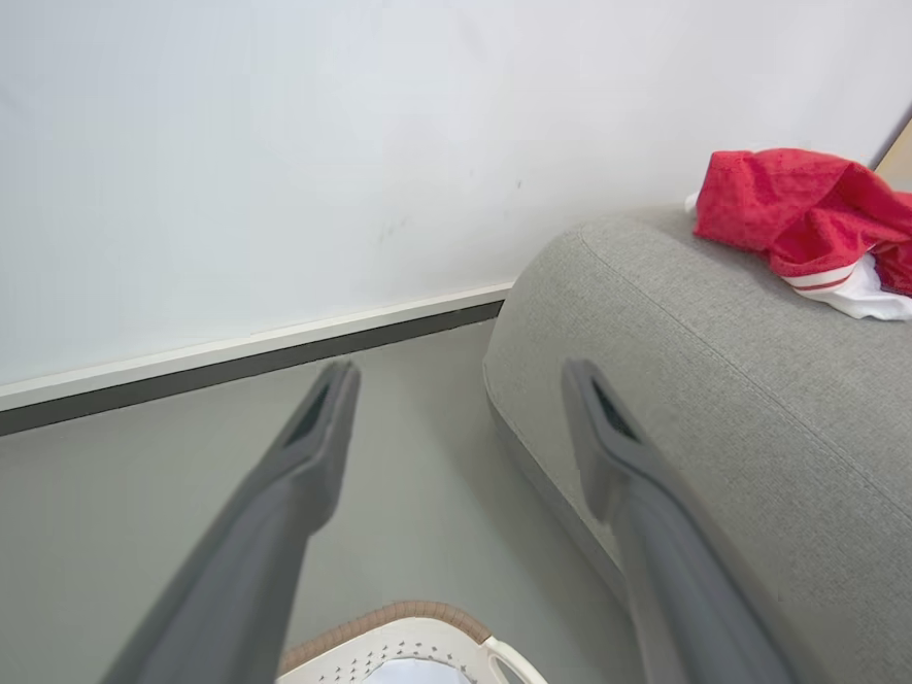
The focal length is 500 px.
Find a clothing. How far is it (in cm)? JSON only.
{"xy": [830, 214], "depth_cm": 38.7}
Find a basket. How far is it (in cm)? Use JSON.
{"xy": [397, 616], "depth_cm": 36.7}
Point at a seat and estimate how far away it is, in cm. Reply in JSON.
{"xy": [768, 437], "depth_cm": 35.2}
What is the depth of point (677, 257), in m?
0.45
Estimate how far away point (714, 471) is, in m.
0.37
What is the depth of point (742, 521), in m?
0.36
